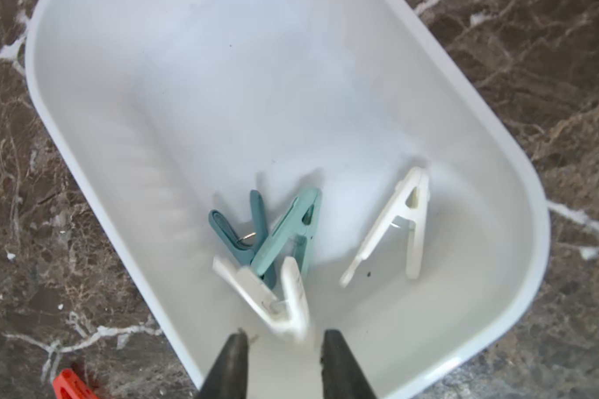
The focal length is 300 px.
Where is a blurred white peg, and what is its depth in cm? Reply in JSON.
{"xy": [271, 301], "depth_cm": 17.4}
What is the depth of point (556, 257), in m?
0.168
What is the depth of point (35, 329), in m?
0.225
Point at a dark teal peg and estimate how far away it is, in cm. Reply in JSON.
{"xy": [233, 233], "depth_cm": 18.9}
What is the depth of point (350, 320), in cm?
18.0
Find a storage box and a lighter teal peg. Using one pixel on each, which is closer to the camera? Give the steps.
Storage box: pixel (54, 112), depth ≈ 15.1 cm
Lighter teal peg: pixel (290, 233), depth ≈ 18.6 cm
Comparison: 15.1 < 18.6
Closer: storage box
